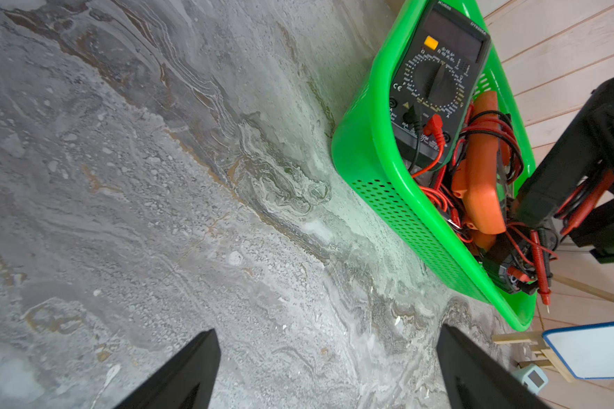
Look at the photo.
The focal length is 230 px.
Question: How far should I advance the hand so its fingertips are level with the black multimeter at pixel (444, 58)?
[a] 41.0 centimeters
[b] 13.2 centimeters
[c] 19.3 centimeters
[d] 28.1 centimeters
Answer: c

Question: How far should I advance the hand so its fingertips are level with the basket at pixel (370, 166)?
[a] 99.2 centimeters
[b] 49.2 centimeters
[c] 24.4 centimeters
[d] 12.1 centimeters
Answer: d

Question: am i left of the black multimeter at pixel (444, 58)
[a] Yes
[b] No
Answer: a

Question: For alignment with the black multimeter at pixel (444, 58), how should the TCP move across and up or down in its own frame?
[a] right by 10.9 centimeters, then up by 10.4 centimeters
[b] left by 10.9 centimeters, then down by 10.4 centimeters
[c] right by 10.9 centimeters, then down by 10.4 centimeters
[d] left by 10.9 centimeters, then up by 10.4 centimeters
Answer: a

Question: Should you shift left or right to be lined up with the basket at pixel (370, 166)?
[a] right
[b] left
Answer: a

